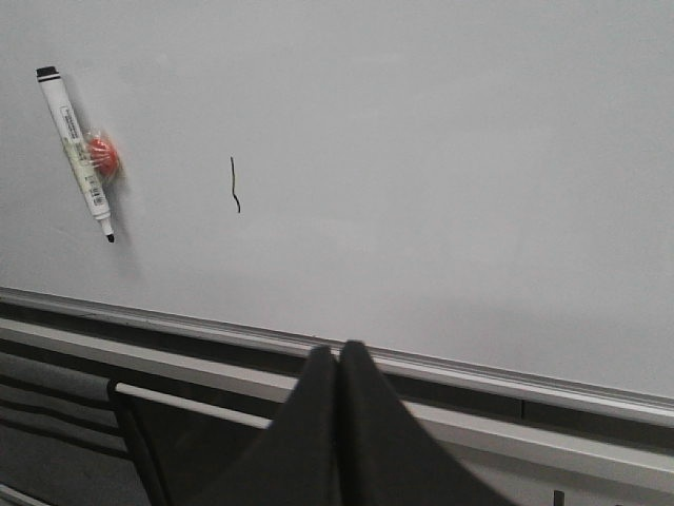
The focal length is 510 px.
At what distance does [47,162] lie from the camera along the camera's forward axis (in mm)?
445

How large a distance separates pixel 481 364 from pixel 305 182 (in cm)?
17.1

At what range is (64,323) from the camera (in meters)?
0.57

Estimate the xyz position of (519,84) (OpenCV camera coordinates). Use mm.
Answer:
(92, -81, 267)

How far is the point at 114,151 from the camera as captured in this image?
402mm

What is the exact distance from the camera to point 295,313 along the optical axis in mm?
405

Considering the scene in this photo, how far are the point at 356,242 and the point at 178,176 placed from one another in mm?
147

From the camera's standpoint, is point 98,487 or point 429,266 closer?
point 429,266

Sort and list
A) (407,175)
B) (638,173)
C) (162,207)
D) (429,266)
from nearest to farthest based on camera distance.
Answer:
1. (638,173)
2. (407,175)
3. (429,266)
4. (162,207)

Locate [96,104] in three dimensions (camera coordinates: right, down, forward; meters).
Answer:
(-0.185, -0.103, 0.392)

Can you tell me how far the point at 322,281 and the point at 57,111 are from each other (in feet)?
0.75

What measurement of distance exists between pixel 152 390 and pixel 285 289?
25.3cm

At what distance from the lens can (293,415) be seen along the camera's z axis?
0.08 metres

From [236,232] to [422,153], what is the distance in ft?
0.53

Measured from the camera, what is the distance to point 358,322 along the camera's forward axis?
15.03 inches

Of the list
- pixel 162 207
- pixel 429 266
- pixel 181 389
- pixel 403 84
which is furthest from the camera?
pixel 181 389

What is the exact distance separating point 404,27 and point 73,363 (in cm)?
52.9

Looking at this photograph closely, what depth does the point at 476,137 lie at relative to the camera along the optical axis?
28.8 cm

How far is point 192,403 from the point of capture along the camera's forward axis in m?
0.53

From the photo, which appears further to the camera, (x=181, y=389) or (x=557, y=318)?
(x=181, y=389)

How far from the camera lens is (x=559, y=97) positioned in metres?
0.26

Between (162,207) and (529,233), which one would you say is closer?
(529,233)

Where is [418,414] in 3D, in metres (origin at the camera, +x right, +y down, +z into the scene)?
(0.059, 0.132, 0.396)
